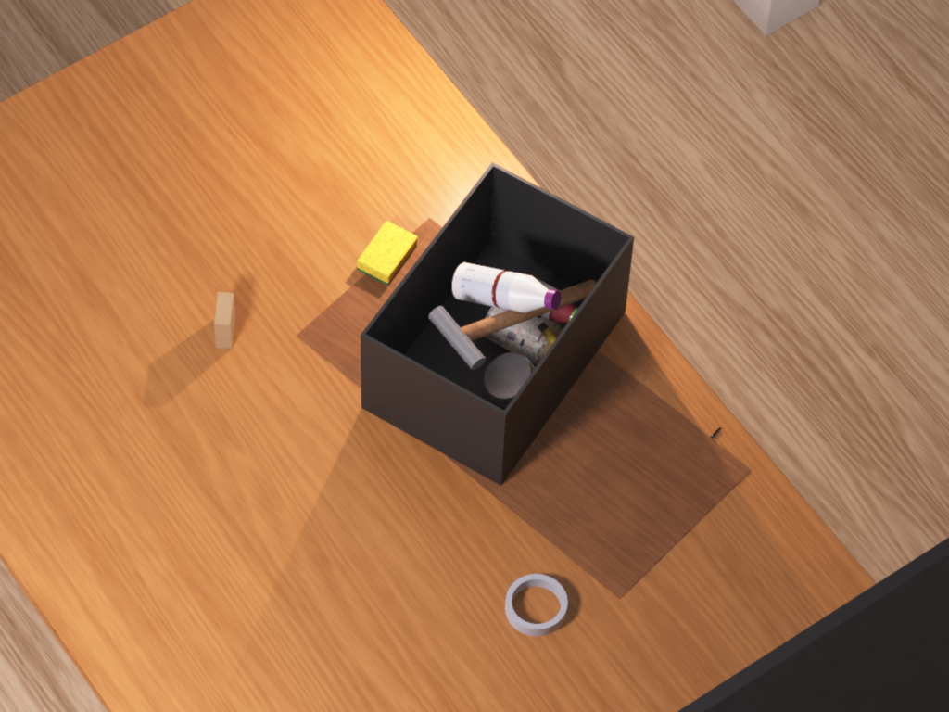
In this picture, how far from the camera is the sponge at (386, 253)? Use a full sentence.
From the lens, the sponge at (386, 253) is about 5.33 m away.
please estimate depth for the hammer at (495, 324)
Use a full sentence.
The distance between the camera and the hammer at (495, 324) comes out to 5.07 m.
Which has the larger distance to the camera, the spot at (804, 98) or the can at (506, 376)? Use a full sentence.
Ranking the spot at (804, 98) and the can at (506, 376) by depth, the farther comes out as the spot at (804, 98).
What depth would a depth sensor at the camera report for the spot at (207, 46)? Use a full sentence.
Seen from the camera, the spot at (207, 46) lies at a depth of 5.57 m.
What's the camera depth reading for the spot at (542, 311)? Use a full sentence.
The image puts the spot at (542, 311) at a depth of 5.14 m.
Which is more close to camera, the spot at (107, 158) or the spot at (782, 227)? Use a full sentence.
In the comparison between the spot at (107, 158) and the spot at (782, 227), the closer to the camera is the spot at (107, 158).
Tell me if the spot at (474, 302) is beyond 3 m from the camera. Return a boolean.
True
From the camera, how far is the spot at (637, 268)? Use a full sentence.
The distance between the camera and the spot at (637, 268) comes out to 6.25 m.
